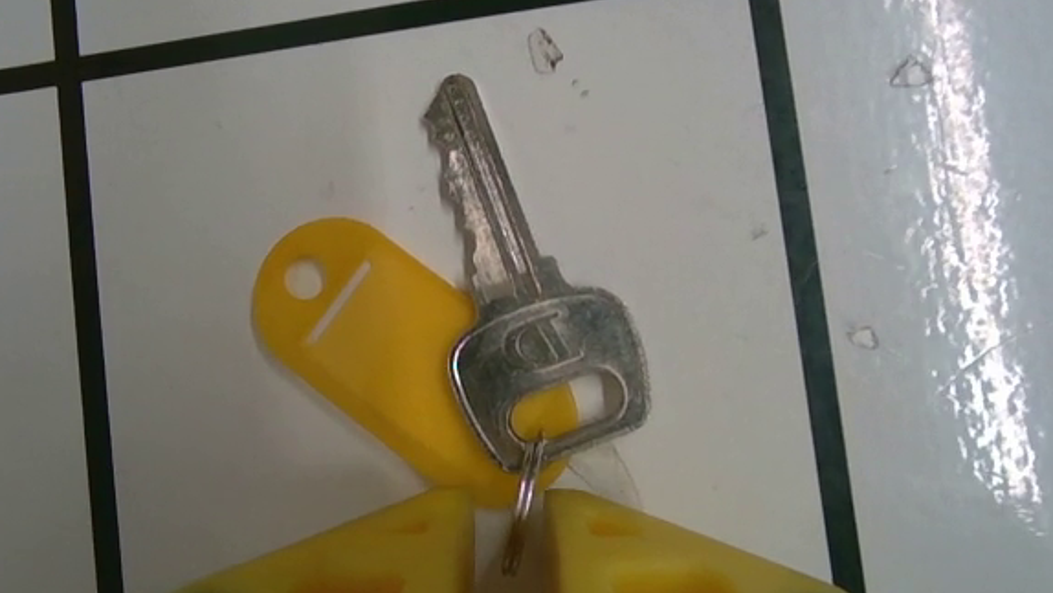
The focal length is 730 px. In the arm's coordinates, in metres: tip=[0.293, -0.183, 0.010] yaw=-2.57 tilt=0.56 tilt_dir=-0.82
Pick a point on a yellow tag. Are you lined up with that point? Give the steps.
Yellow tag: at (375, 336)
Where the gripper would land: (512, 517)
Gap right in the picture ≈ -0.019 m
Gap up in the picture ≈ 0.024 m
Picture right, in the arm's axes = (cos(yaw), sin(yaw)) = (cos(-2.57), sin(-2.57)) = (-0.841, -0.541)
Picture up, in the arm's axes = (-sin(yaw), cos(yaw)) = (0.541, -0.841)
Move = gap right * picture right + gap up * picture up = -0.019 * (-0.841, -0.541) + 0.024 * (0.541, -0.841) = (0.029, -0.010) m
Target = tip + move = (0.293, -0.183) + (0.029, -0.010) = (0.322, -0.193) m
Length of the move = sqrt(0.029^2 + (-0.010)^2) = 0.031 m
Lined up (within 0.02 m)? 0.031 >= 0.02, so no
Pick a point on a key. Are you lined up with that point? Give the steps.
Key: at (545, 329)
Where the gripper would land: (512, 517)
Gap right in the picture ≈ 0.004 m
Gap up in the picture ≈ 0.025 m
Picture right, in the arm's axes = (cos(yaw), sin(yaw)) = (cos(-2.57), sin(-2.57)) = (-0.841, -0.541)
Picture up, in the arm's axes = (-sin(yaw), cos(yaw)) = (0.541, -0.841)
Move = gap right * picture right + gap up * picture up = 0.004 * (-0.841, -0.541) + 0.025 * (0.541, -0.841) = (0.010, -0.023) m
Target = tip + move = (0.293, -0.183) + (0.010, -0.023) = (0.303, -0.206) m
Length of the move = sqrt(0.010^2 + (-0.023)^2) = 0.025 m
Lined up (within 0.02 m)? 0.025 >= 0.02, so no
